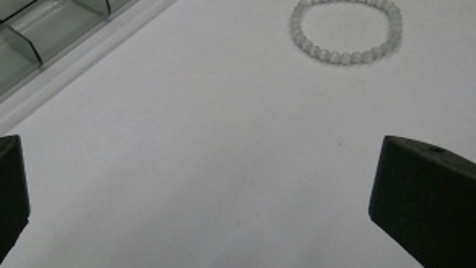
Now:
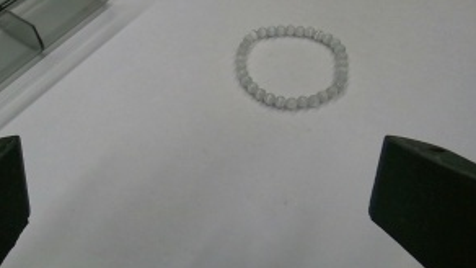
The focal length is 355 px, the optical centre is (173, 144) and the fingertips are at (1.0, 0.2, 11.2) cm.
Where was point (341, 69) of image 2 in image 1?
[395, 28]
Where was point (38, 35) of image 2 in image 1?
out of view
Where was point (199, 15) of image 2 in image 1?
out of view
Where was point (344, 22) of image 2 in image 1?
out of view
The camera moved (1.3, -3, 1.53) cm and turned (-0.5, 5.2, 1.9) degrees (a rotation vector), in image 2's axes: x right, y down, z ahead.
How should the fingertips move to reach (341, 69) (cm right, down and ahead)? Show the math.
Match in image 1: (395, 28)
Lens distortion: small
Corrected for the turn = (395, 28) rotated by (0.5, -5.2, -1.9) degrees = (349, 24)
Disparity in y = 24 - 69 = -45 px
Pixels from centre = 24 - 144 = -120 px
Depth = (focal length × move down - pixels from centre × move ahead) / disparity = (355 × (-3) - (-120) × 1.53) / (-45) = (-1065 - (-183.6)) / (-45) = -881.4 / (-45) = 19.6 cm
Right of the camera = (x - centre x) × depth / focal length = (341 - 173) × 19.6 / 355 = 9.3 cm
Down from the camera = (y - centre y) × depth / focal length = (69 - 144) × 19.6 / 355 = -4.1 cm
From the fingertips = (right, down, depth) - fingertips = (9.3, -4.1, 19.6) - (1.0, 0.2, 11.2) = (8.3, -4.3, 8.4) cm
Would the fingertips close on that exact spot? no
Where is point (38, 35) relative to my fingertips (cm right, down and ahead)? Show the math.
Match in image 1: out of view, so can't triangulate
Depth by eye ≈ 20.8 cm
Right of the camera = (x - centre x) × depth / focal length = (38 - 173) × 20.8 / 355 = -7.9 cm
Down from the camera = (y - centre y) × depth / focal length = (35 - 144) × 20.8 / 355 = -6.4 cm
From the fingertips = (right, down, depth) - fingertips = (-7.9, -6.4, 20.8) - (1.0, 0.2, 11.2) = (-8.9, -6.6, 9.6) cm
Would the fingertips close on that exact spot? no
